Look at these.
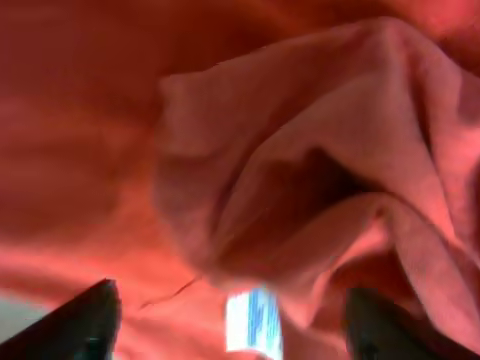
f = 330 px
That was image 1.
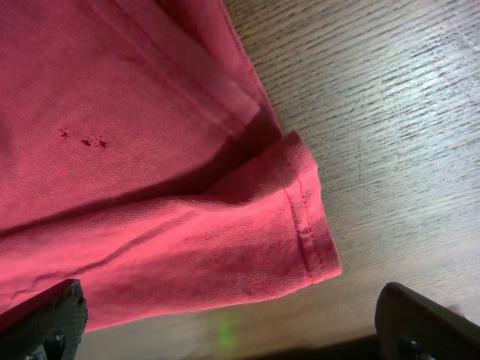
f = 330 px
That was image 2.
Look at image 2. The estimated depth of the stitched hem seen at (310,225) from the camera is 14.4 cm.
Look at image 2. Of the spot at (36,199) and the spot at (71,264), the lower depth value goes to the spot at (36,199).
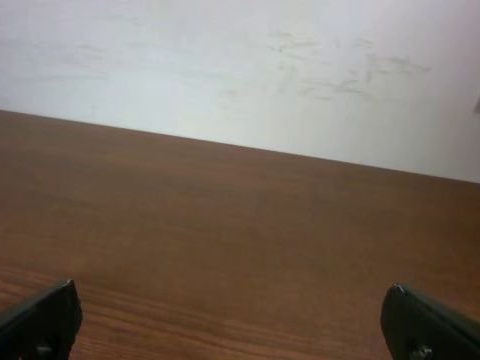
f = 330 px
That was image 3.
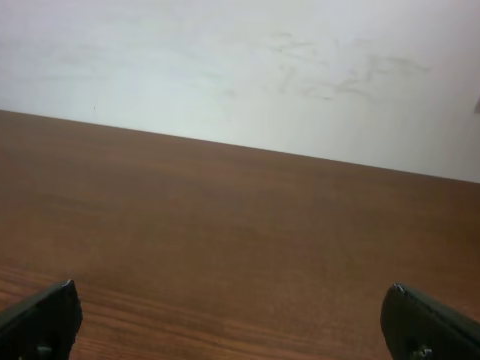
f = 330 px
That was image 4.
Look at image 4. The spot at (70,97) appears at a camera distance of 62.4 cm.
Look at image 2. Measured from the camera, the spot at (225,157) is 13.3 cm away.
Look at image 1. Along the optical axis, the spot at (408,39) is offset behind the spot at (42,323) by 3.4 cm.
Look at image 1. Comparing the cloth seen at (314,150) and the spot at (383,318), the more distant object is the cloth seen at (314,150).
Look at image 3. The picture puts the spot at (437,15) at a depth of 50.0 cm.
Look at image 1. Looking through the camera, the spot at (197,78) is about 12.5 cm away.
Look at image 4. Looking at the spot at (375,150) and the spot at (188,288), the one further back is the spot at (375,150).
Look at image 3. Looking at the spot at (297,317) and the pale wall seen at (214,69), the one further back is the pale wall seen at (214,69).
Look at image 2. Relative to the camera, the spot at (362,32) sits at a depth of 10.9 cm.
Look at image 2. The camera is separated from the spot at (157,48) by 10.6 cm.
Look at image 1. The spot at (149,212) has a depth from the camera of 14.3 cm.
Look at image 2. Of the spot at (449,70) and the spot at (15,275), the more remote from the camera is the spot at (15,275).
